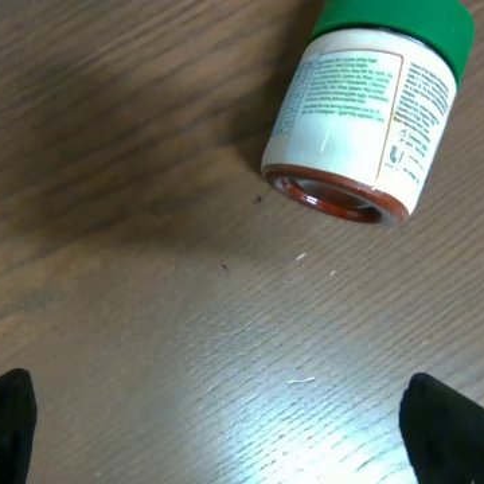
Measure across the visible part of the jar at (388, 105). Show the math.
True span ≈ 5.9 cm
Opposite edges: (296, 72), (444, 126)
Apparent span = sqrt((444 - 296)^2 + (126 - 72)^2) = 158 px
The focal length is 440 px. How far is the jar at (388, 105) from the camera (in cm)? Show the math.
Distance = focal length * true span / apparent span = 440 * 5.9 / 158 = 16.4 cm
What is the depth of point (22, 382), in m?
0.089
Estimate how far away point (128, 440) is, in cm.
20.9
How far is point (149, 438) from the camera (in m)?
0.210
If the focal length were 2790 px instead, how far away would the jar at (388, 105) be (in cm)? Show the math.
Distance = focal length * true span / apparent span = 2790 * 5.9 / 158 = 104.2 cm
